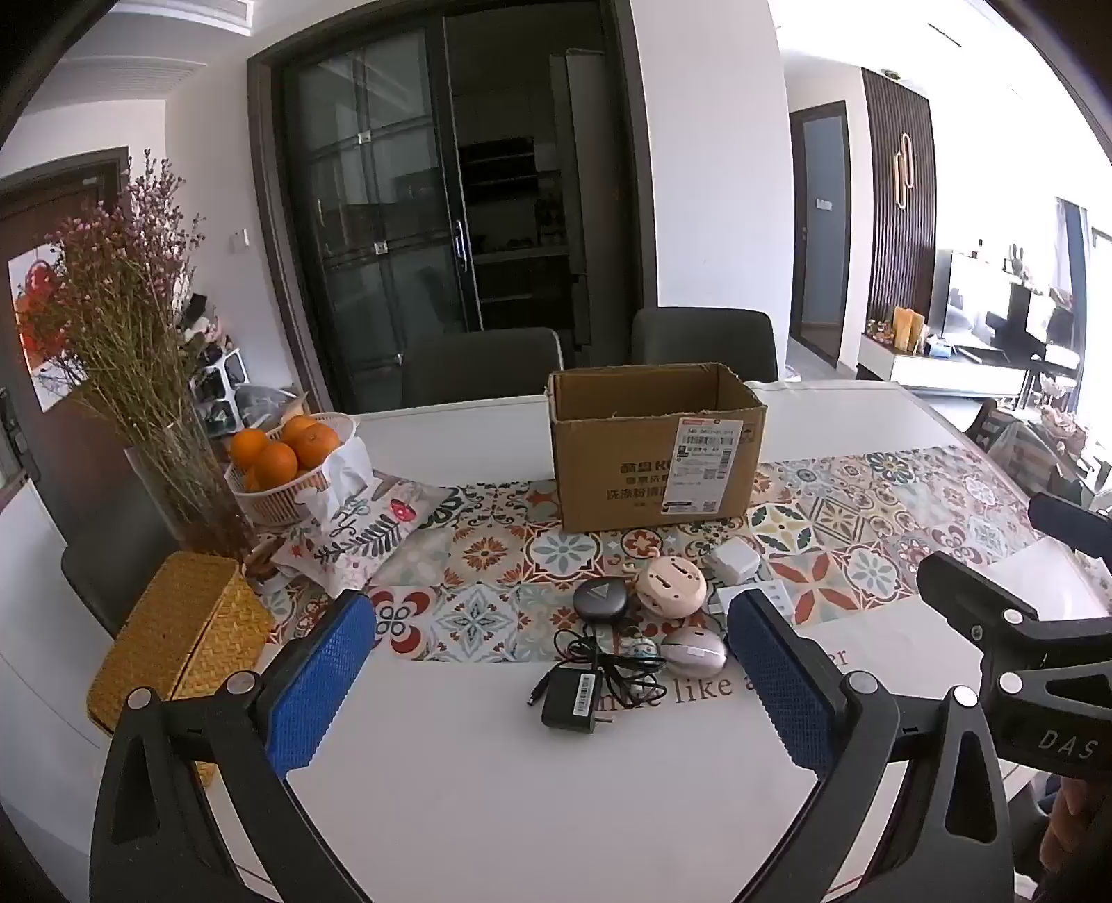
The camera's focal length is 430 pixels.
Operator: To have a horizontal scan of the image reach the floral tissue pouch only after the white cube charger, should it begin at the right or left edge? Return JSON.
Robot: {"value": "right"}
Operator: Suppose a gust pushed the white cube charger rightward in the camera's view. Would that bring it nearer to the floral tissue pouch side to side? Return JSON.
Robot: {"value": "no"}
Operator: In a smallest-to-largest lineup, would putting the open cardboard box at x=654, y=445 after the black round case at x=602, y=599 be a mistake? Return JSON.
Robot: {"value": "no"}
